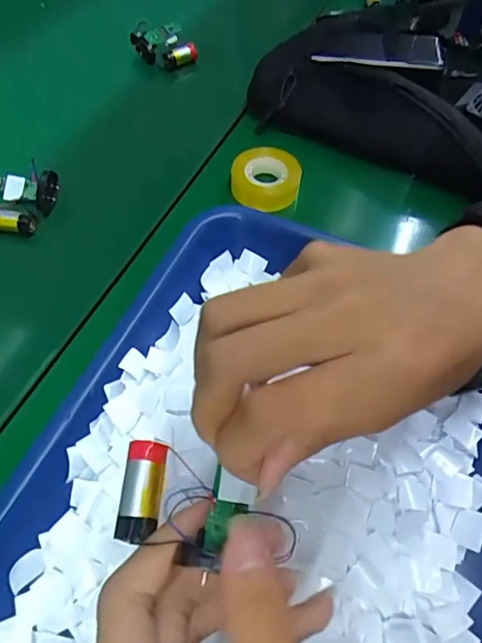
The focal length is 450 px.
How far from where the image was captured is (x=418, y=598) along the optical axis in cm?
22.0

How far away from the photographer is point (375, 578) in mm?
228

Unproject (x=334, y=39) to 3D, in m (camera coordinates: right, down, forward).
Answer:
(0.092, -0.276, 0.440)

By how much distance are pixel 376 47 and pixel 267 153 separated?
0.613ft

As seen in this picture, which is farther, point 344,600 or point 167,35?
point 167,35

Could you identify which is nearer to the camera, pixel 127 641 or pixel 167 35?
pixel 127 641

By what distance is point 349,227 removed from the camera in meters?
0.50

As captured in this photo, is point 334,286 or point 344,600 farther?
point 344,600

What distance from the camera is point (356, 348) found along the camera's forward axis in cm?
14.4

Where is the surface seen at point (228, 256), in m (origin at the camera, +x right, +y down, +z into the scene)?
(-0.009, -0.048, 0.334)

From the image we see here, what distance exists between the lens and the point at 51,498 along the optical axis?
238 mm

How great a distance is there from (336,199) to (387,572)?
35.5 centimetres

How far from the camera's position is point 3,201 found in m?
0.36

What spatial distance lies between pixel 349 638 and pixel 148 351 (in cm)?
18.1

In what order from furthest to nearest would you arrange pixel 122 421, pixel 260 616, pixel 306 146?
pixel 306 146
pixel 122 421
pixel 260 616

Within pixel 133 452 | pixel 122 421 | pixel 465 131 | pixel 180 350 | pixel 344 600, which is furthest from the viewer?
pixel 465 131

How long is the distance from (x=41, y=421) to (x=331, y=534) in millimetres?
432

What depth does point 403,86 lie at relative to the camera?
36.9cm

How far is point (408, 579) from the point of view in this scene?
226 mm

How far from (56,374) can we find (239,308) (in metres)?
0.48

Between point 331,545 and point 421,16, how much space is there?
1.511ft

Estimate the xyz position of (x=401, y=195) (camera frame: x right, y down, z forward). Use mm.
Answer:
(152, -120, 425)

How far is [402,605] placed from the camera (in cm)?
22.1
